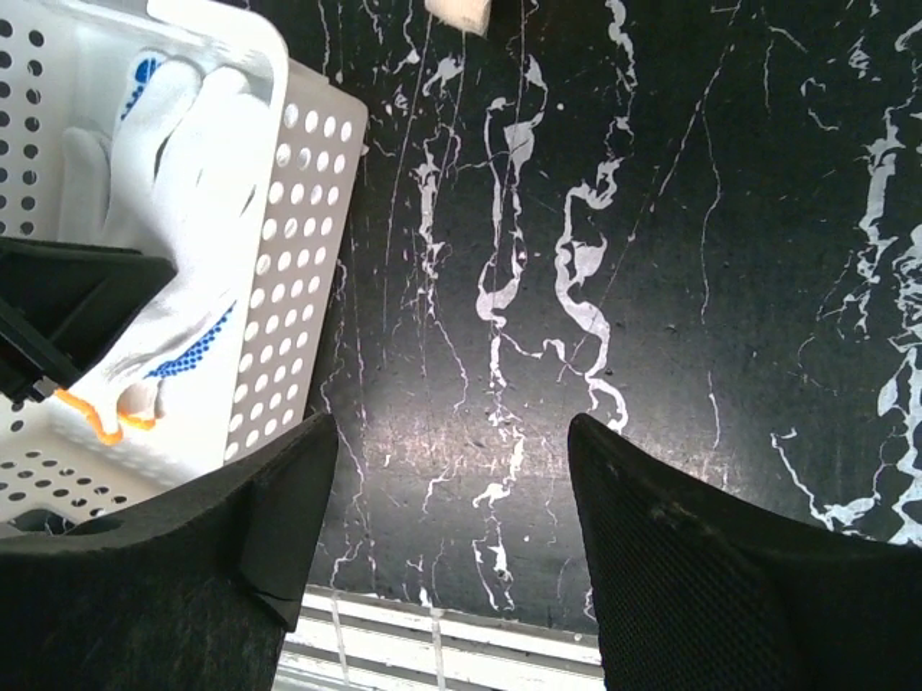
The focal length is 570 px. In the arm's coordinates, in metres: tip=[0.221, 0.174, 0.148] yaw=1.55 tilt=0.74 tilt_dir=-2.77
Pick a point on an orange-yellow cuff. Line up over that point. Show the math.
Orange-yellow cuff: at (95, 419)
Where the gripper would land: (548, 342)
Error right in the image: about -0.274 m
Error up in the image: about -0.061 m
Image right, in the arm's axes = (cos(yaw), sin(yaw)) = (cos(1.55), sin(1.55)) = (0.021, 1.000)
Image up, in the arm's axes = (-sin(yaw), cos(yaw)) = (-1.000, 0.021)
Move = error right * image right + error up * image up = -0.274 * (0.021, 1.000) + (-0.061) * (-1.000, 0.021) = (0.055, -0.275) m
New position = tip + move = (0.221, 0.174) + (0.055, -0.275) = (0.276, -0.101) m
Length of the move = sqrt(0.055^2 + (-0.275)^2) = 0.280 m
Lined up before moving (within 0.02 m)? 0.280 >= 0.02, so no
